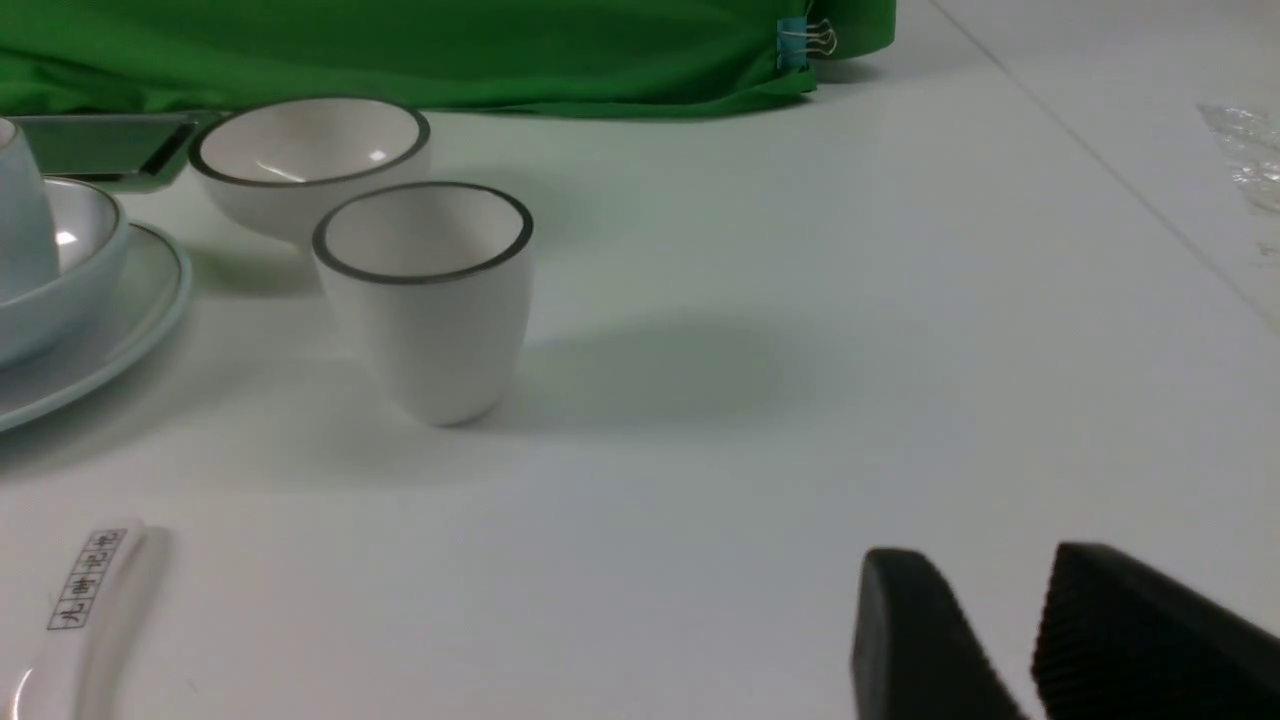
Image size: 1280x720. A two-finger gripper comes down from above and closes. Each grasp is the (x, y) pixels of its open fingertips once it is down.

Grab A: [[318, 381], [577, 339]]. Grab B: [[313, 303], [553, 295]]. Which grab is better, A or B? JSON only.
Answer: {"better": "B", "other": "slips"}

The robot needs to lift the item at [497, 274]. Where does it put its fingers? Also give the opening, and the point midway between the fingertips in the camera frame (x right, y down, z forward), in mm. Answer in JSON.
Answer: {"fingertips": [[311, 309], [550, 281]], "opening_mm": 90, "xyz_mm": [-86, -31, 350]}

